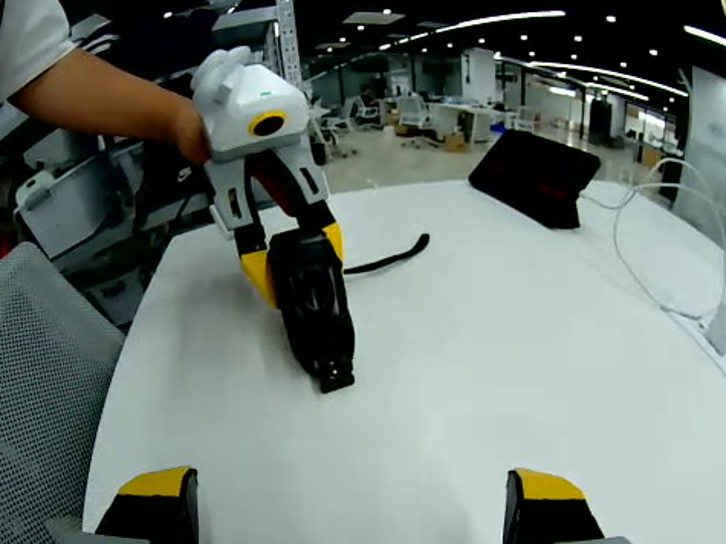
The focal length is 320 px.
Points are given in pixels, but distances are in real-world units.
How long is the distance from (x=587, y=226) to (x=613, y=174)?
3.780 meters

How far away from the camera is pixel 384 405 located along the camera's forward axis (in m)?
0.194

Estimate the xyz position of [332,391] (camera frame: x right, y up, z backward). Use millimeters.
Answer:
(-20, -80, -206)

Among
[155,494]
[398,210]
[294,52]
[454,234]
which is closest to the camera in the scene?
[155,494]

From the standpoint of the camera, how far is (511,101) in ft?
15.117

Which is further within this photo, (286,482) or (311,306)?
(311,306)

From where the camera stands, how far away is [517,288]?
0.969ft

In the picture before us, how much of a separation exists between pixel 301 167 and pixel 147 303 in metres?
0.242

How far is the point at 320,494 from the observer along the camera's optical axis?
0.144 metres

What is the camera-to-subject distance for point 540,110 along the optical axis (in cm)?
442.4

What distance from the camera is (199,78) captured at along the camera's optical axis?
182 mm

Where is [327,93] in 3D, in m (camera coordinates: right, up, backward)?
(-0.570, 3.080, -4.933)

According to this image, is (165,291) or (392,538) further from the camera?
(165,291)

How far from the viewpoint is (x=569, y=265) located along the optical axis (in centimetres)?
33.0

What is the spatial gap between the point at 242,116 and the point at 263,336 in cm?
17.4

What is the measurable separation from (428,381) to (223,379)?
15.1 cm

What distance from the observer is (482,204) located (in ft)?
1.600

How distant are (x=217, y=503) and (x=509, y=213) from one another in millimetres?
500

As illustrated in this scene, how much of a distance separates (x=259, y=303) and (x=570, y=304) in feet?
1.001

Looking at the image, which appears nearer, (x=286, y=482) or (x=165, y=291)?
(x=286, y=482)

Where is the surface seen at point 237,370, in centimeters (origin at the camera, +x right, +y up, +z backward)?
(-9.6, -7.4, -22.6)

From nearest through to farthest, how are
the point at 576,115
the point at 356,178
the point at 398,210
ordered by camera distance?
the point at 398,210 < the point at 356,178 < the point at 576,115

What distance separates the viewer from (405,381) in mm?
211
